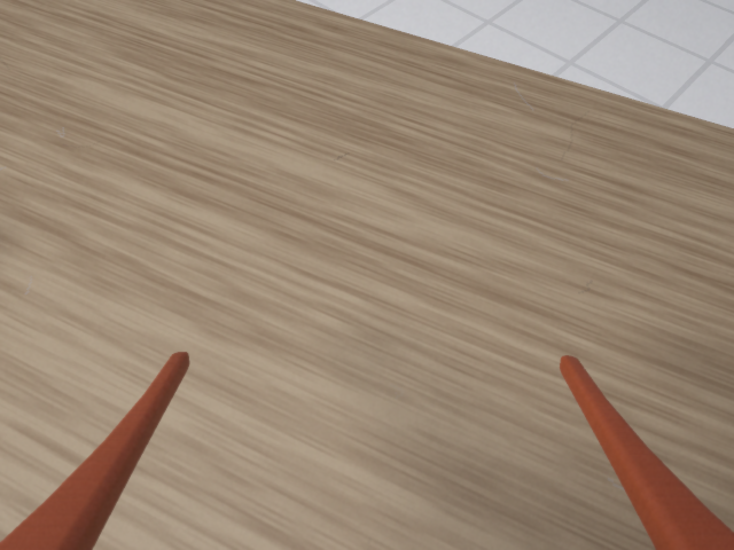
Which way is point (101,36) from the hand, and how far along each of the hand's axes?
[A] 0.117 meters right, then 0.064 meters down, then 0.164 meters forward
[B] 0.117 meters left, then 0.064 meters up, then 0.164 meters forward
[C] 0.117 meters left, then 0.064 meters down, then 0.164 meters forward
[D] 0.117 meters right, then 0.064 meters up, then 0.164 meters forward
[B] 0.117 meters left, then 0.064 meters up, then 0.164 meters forward
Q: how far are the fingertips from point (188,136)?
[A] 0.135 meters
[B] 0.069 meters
[A] 0.135 meters
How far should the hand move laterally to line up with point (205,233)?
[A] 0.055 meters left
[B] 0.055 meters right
[A] 0.055 meters left
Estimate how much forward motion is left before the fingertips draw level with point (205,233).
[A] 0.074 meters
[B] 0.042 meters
[A] 0.074 meters
